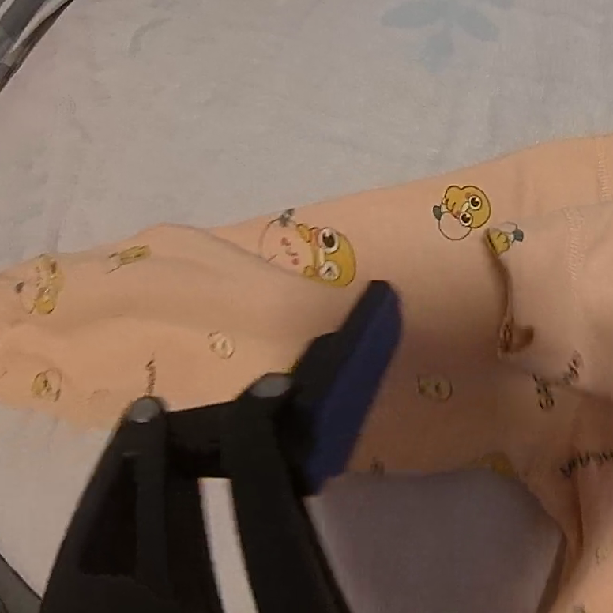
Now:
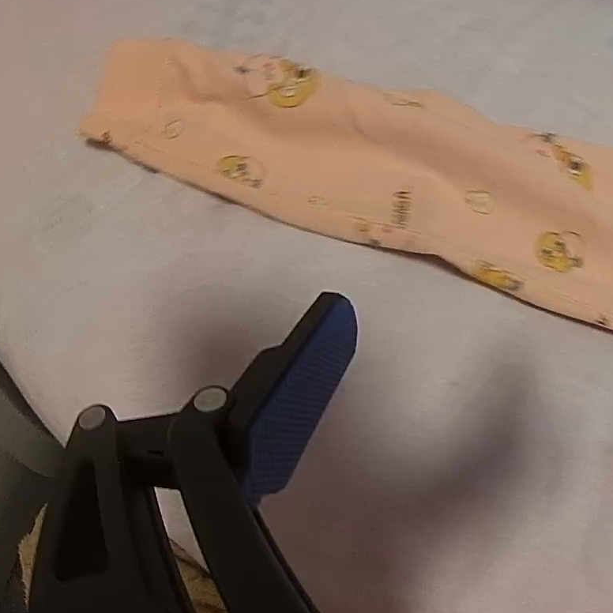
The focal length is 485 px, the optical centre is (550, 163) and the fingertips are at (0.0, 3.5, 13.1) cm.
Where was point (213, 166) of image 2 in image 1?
[30, 391]
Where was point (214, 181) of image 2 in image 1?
[37, 403]
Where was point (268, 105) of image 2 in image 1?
[39, 316]
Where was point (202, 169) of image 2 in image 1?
[26, 396]
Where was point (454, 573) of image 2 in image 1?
out of view
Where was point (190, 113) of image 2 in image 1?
[13, 340]
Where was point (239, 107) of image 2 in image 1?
[32, 321]
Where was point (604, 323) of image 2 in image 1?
[385, 474]
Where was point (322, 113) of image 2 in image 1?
[70, 306]
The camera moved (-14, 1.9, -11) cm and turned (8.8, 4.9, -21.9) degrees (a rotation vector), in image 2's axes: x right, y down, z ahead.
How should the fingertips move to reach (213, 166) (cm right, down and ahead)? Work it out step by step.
Match in image 1: (30, 391)
Lens distortion: too large to triangulate
Estimated depth ≈ 18.6 cm
Right of the camera ≈ -15.7 cm
Down from the camera ≈ 0.2 cm
From the fingertips = (right, down, depth) - fingertips = (-15.7, 0.2, 18.6) - (0.0, 3.5, 13.1) = (-15.7, -3.3, 5.5) cm
If I closed now, would that point be between the fingertips? no
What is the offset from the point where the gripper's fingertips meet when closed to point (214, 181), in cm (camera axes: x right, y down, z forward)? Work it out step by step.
Match in image 1: (37, 403)
Lens distortion: too large to triangulate
Estimated depth ≈ 18.4 cm
Right of the camera ≈ -15.5 cm
Down from the camera ≈ 0.8 cm
From the fingertips = (right, down, depth) - fingertips = (-15.5, 0.8, 18.4) - (0.0, 3.5, 13.1) = (-15.5, -2.7, 5.3) cm
If I closed now, would that point be between the fingertips? no
